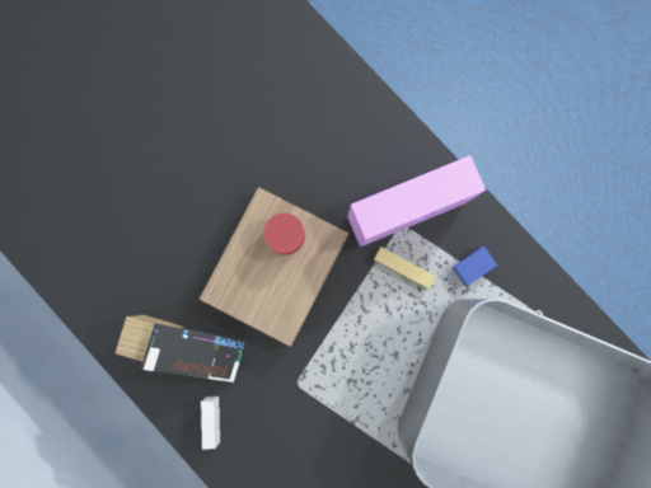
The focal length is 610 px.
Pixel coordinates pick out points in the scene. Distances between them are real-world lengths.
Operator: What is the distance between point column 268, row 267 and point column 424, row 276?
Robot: ~19.7 centimeters
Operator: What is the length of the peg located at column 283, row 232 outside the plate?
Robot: ~3.8 centimeters
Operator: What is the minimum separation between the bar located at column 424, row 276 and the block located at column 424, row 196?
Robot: ~1.1 centimeters
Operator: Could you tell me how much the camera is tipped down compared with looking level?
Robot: ~85 degrees
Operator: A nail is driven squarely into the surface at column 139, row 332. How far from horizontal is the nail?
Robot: ~90 degrees
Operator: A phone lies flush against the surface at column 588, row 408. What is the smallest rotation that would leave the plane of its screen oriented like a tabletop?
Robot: ~0 degrees
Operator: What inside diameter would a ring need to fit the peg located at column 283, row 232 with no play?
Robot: ~4.8 centimeters
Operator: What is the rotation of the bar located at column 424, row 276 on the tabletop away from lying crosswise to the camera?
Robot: ~28 degrees
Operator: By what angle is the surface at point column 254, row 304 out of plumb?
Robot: ~90 degrees
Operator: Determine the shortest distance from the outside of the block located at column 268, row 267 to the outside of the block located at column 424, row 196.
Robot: ~1.0 centimeters
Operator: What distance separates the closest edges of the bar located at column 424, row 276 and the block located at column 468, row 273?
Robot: ~2.6 centimeters
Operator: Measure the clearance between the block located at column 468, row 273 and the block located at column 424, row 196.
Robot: ~6.1 centimeters
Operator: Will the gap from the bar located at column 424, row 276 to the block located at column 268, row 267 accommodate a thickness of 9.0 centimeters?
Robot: no
